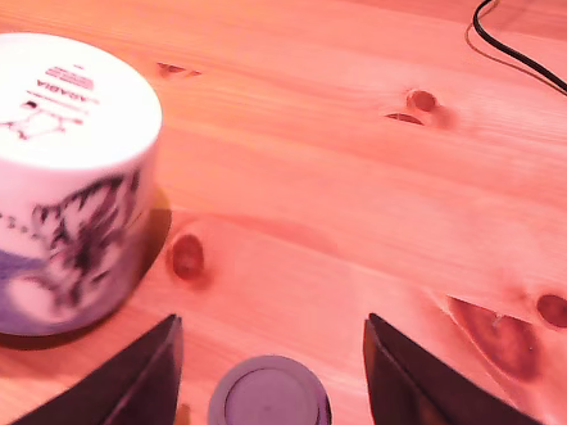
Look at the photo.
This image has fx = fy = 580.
**Question:** What is the range offset of pixel [502, 85] behind pixel [231, 222]? No need to be exact. Answer in a sentence.
**Answer:** The range offset of pixel [502, 85] beyond pixel [231, 222] is 51 mm.

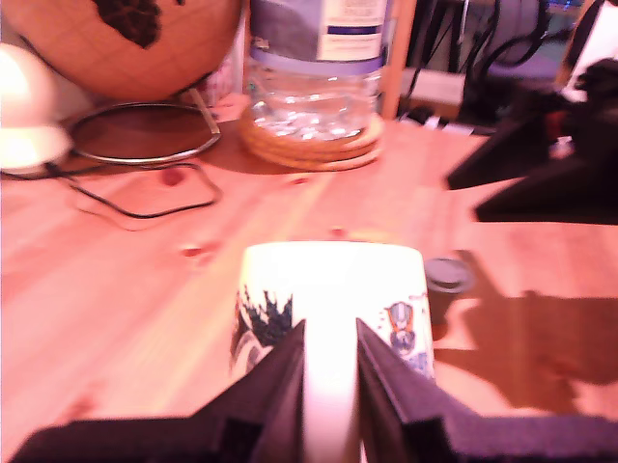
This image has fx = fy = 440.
**Question:** What is the range offset of pixel [172, 374] behind pixel [311, 307]? No need to be exact. Answer in a sentence.
**Answer:** The range offset of pixel [172, 374] beyond pixel [311, 307] is 130 mm.

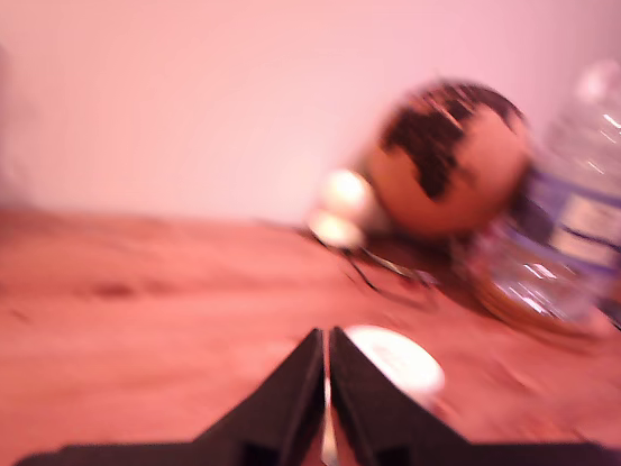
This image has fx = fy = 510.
**Question:** What is the range offset of pixel [558, 14] behind the coffee cup located at [393, 365]? No need to be exact. Answer in a sentence.
**Answer:** The range offset of pixel [558, 14] beyond the coffee cup located at [393, 365] is 561 mm.

